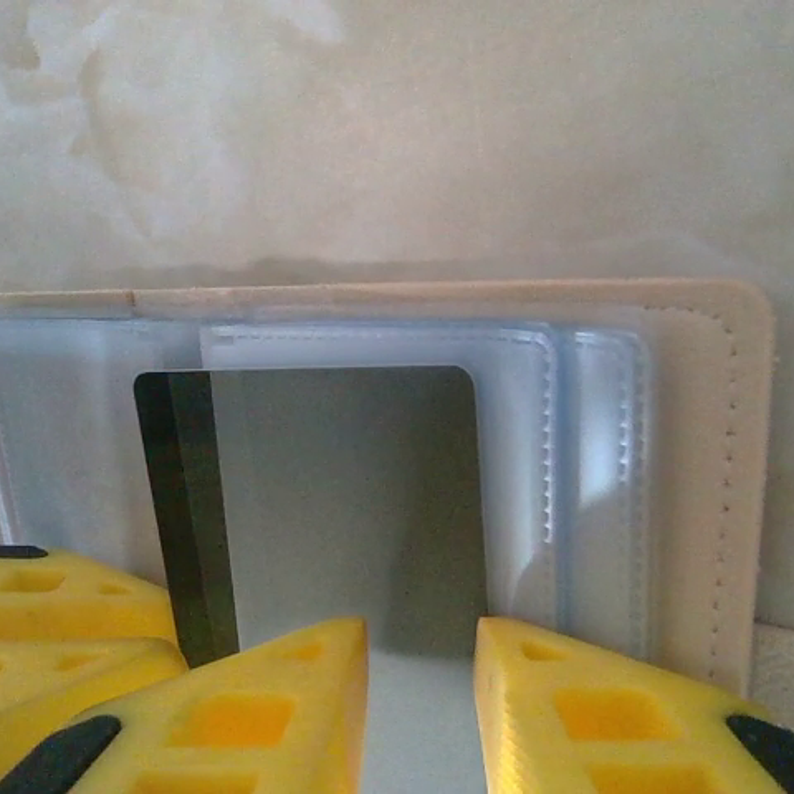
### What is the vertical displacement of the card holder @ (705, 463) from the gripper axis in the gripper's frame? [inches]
Up 1.3 in

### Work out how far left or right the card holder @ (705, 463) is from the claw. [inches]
Right 1.3 in

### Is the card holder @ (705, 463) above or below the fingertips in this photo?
Above

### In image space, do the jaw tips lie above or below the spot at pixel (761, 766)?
Above

